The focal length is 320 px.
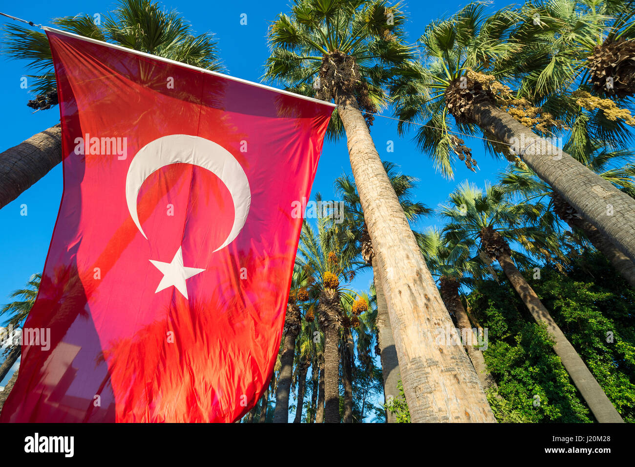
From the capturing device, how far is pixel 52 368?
3043mm

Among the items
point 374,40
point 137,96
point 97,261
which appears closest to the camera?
point 97,261

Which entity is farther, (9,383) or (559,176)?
(9,383)

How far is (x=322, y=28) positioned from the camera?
7867mm

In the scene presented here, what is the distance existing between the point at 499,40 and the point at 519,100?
244 centimetres

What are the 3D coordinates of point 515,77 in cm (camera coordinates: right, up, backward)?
(597, 472, -973)

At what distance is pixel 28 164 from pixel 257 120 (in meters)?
4.15

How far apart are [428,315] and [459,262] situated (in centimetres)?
1448

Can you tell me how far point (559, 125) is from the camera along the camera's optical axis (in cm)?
827

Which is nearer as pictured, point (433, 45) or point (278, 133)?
point (278, 133)

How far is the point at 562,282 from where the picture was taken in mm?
15836

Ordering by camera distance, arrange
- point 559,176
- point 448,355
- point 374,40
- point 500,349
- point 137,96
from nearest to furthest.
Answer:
point 448,355, point 137,96, point 559,176, point 374,40, point 500,349

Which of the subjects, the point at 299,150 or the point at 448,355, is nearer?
the point at 448,355

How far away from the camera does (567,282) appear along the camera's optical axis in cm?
1563

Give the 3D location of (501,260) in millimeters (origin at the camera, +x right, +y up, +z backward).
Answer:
(8743, -1274, -15289)

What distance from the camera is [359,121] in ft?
19.3

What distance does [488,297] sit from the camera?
59.0 ft

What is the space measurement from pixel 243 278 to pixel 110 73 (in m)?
3.29

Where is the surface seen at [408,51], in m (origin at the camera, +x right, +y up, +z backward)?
(2.40, 4.81, -8.53)

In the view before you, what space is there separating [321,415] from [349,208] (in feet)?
55.7

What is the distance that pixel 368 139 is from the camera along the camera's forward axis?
17.6ft

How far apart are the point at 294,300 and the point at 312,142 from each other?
40.0 ft

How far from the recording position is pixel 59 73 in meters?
4.11
